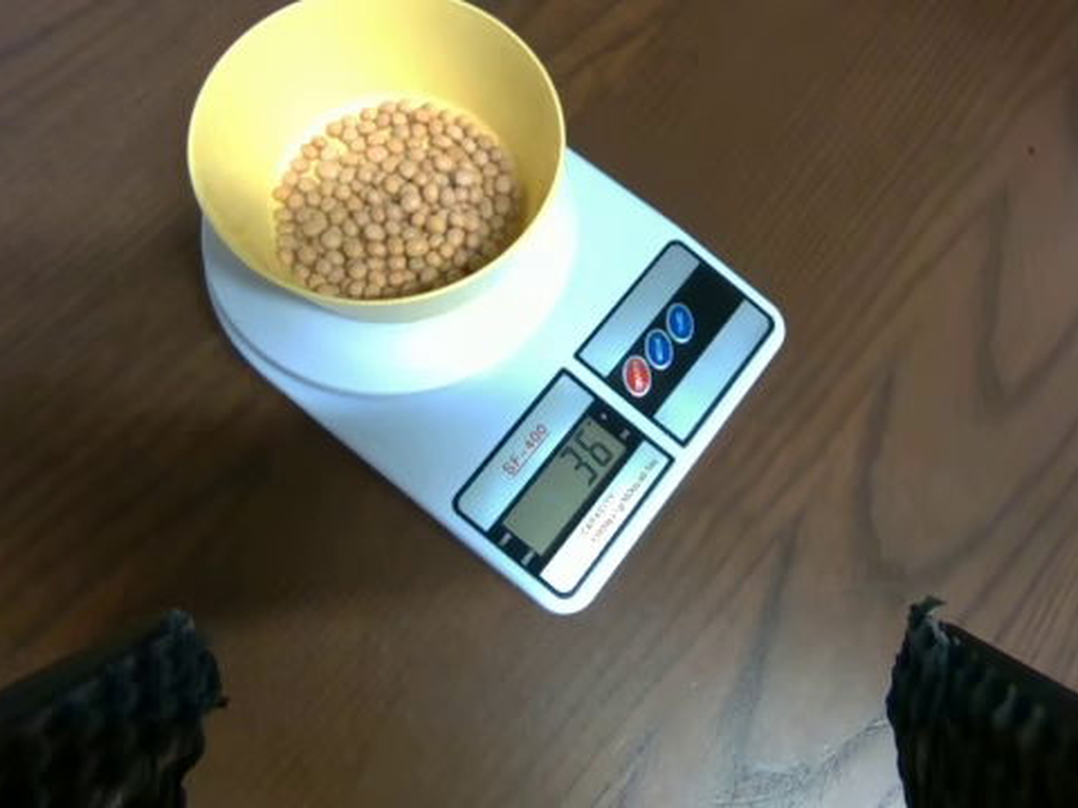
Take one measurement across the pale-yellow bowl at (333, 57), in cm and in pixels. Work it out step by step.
Physical size: about 11.7 cm
Edge pixels: (189, 160), (562, 160)
Apparent size = 562 - 189 = 373 px
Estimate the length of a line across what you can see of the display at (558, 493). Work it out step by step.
Physical size: about 5.1 cm
Edge pixels: (522, 538), (608, 432)
Apparent size = sqrt((608 - 522)^2 + (538 - 432)^2) = 136 px
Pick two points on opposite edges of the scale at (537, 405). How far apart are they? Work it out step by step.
Physical size: about 15.0 cm
Edge pixels: (363, 456), (595, 168)
Apparent size = sqrt((595 - 363)^2 + (456 - 168)^2) = 370 px
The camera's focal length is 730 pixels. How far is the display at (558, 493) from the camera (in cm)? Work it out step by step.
Distance from the camera = focal length * physical size / apparent size = 730 * 5.1 / 136 = 27.4 cm
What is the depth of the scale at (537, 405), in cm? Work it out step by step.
Distance from the camera = focal length * physical size / apparent size = 730 * 15.0 / 370 = 29.6 cm
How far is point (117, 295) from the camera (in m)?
0.301
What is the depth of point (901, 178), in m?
0.340
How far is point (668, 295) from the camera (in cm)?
29.2
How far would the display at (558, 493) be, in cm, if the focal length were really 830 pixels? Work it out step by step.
Distance from the camera = focal length * physical size / apparent size = 830 * 5.1 / 136 = 31.1 cm
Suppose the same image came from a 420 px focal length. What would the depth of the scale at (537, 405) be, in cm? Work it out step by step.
Distance from the camera = focal length * physical size / apparent size = 420 * 15.0 / 370 = 17.0 cm
